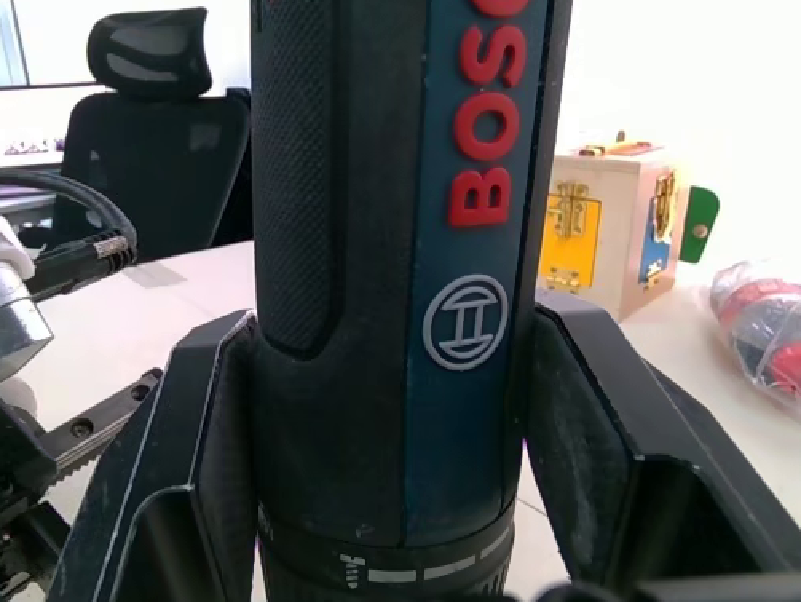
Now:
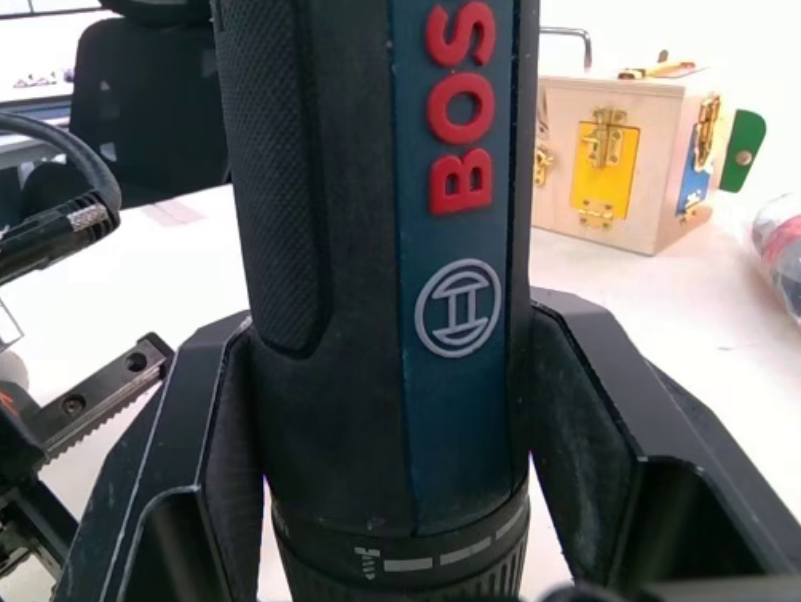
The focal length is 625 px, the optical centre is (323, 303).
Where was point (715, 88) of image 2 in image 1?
[670, 165]
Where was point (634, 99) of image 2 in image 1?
[594, 174]
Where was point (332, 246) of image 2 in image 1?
moved
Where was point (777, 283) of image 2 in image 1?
[733, 346]
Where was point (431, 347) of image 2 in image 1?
moved
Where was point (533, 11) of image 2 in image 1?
moved
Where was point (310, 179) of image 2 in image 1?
moved
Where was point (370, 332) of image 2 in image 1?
moved
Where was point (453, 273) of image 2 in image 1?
moved
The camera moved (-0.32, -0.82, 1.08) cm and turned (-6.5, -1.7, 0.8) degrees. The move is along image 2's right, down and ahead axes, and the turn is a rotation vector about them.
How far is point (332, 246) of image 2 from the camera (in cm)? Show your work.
Same point in image 1: it moved, so can't triangulate
Estimated depth ≈ 6.6 cm
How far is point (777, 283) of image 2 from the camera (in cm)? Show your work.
Same point in image 1: (733, 346)
Lens distortion: too large to triangulate
Estimated depth ≈ 34.7 cm
